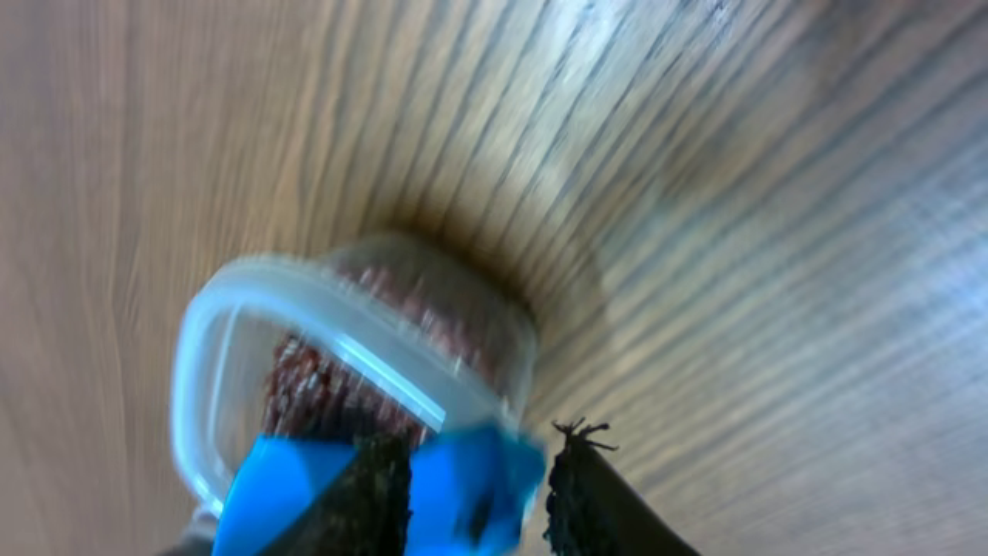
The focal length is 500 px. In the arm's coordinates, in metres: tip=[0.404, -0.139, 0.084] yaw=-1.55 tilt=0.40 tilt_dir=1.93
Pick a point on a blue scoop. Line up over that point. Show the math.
Blue scoop: at (479, 468)
Going straight down, the gripper lands at: (591, 247)
Offset right in the picture ≈ -0.004 m
Offset up in the picture ≈ -0.011 m
Picture right, in the arm's axes = (cos(yaw), sin(yaw)) = (cos(-1.55), sin(-1.55)) = (0.021, -1.000)
Picture up, in the arm's axes = (-sin(yaw), cos(yaw)) = (1.000, 0.021)
Move = offset right × picture right + offset up × picture up = -0.004 × (0.021, -1.000) + (-0.011) × (1.000, 0.021) = (-0.011, 0.004) m
Goal = tip + move = (0.404, -0.139) + (-0.011, 0.004) = (0.393, -0.135) m
Distance to move = √((-0.011)² + 0.004²) = 0.012 m
Lined up before moving (within 0.02 m)? 0.012 < 0.02, so yes
